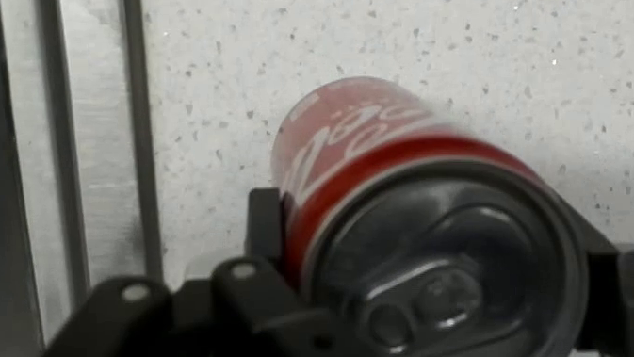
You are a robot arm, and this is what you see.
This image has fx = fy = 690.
Find which of the spot at <39, 82> and the spot at <434, 139> lies farther from the camera.
(A) the spot at <39, 82> (B) the spot at <434, 139>
A
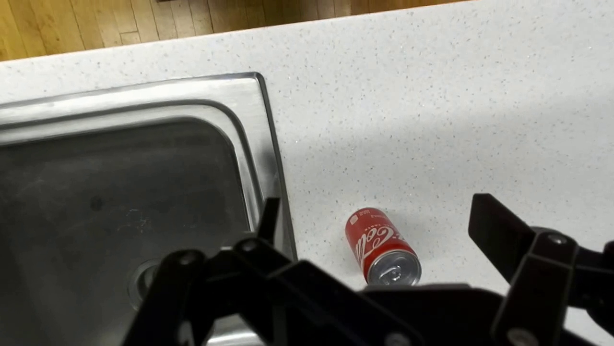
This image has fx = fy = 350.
Find which of the spot at <487, 184> and the spot at <270, 215> lies farther from the camera.
(A) the spot at <270, 215> (B) the spot at <487, 184>
B
